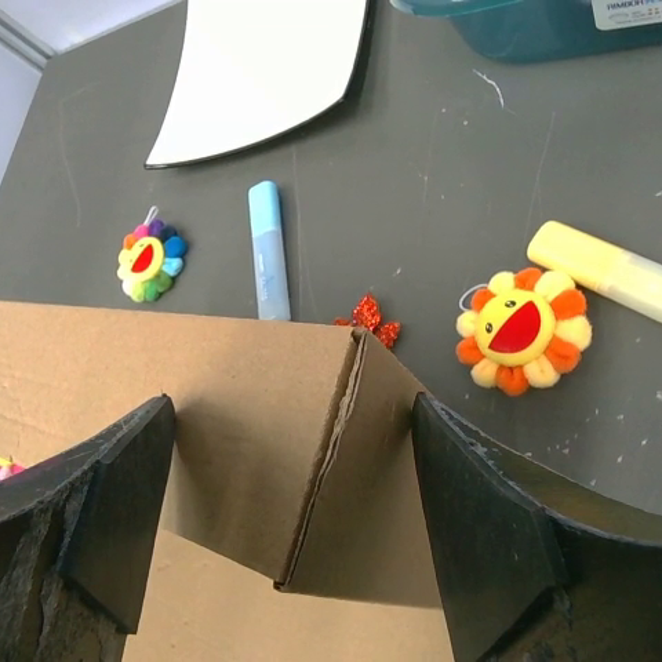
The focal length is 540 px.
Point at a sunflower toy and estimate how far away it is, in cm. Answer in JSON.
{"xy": [524, 330], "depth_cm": 26.3}
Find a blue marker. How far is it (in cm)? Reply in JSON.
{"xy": [264, 207], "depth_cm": 39.8}
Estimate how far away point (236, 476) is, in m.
0.132
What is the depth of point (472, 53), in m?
0.357
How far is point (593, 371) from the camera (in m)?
0.260
